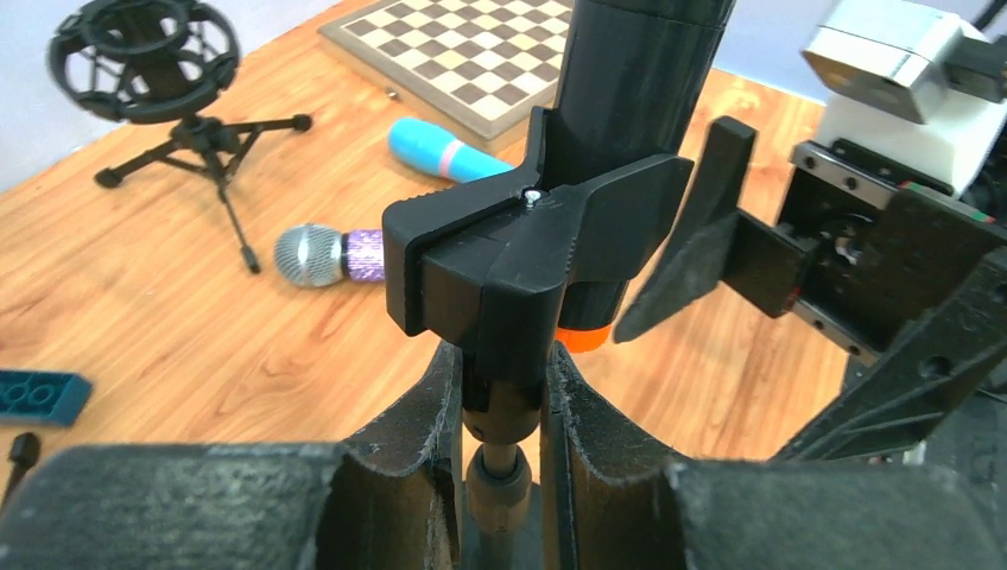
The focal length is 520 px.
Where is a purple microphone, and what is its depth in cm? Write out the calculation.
Pixel: (323, 255)
Endpoints: (327, 227), (330, 284)
Size in the image = √((330 - 327)² + (284 - 227)²) = 57 px
True size ≈ 4.4 cm
Depth = focal length × true size / size in the image = 520 × 4.4 / 57 = 40.1 cm
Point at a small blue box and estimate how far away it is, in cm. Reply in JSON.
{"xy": [43, 397], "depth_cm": 33.8}
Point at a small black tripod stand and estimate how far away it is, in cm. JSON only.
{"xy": [208, 137], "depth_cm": 42.1}
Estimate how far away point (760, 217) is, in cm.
49.0
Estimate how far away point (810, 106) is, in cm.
60.1
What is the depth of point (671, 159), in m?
0.121
